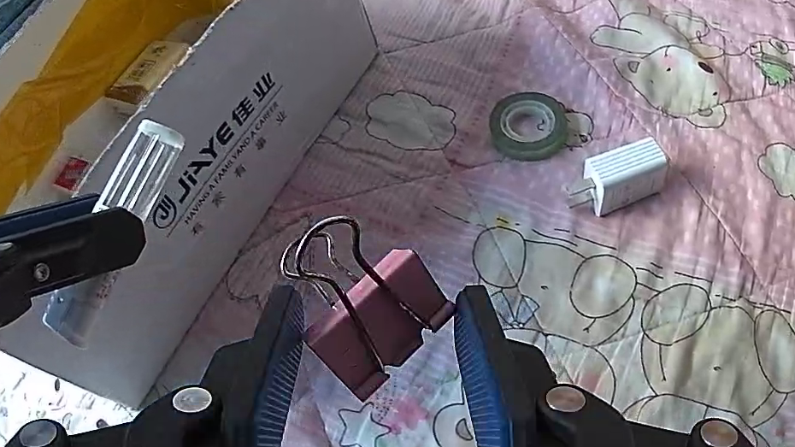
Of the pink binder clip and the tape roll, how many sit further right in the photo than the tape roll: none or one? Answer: none
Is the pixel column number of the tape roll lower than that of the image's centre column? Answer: no
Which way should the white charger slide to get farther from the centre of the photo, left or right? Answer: right
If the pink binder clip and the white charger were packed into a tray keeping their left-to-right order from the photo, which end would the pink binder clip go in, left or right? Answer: left
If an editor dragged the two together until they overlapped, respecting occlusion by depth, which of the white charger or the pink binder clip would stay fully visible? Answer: the pink binder clip
